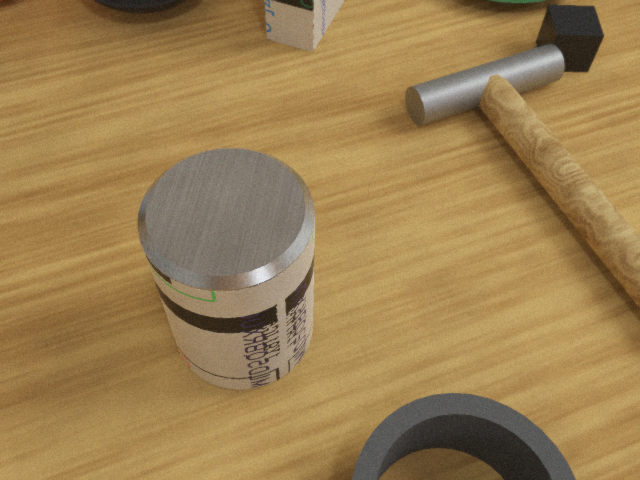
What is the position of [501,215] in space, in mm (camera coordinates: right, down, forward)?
(112, -15, 420)

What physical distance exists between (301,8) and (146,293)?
22.7 centimetres

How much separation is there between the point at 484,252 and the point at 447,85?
0.12 m

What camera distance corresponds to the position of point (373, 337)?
37.1 cm

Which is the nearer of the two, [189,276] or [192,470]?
[189,276]

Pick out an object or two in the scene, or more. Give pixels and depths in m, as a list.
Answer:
- can [233,263]: 0.266 m
- cube [572,34]: 0.467 m

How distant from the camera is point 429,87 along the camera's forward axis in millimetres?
444

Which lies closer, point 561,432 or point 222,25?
point 561,432

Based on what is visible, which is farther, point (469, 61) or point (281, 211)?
point (469, 61)

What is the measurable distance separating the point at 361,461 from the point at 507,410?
0.07m

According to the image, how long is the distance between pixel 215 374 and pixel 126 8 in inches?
11.59

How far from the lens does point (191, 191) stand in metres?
0.29

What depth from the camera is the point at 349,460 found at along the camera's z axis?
0.33 meters

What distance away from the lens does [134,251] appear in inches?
15.73

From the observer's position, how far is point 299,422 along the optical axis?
0.34 meters

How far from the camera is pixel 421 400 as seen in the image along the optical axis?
30.1 cm

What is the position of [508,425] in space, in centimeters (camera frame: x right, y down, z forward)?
(8.2, 8.1, 29.5)

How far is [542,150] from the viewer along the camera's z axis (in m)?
0.42
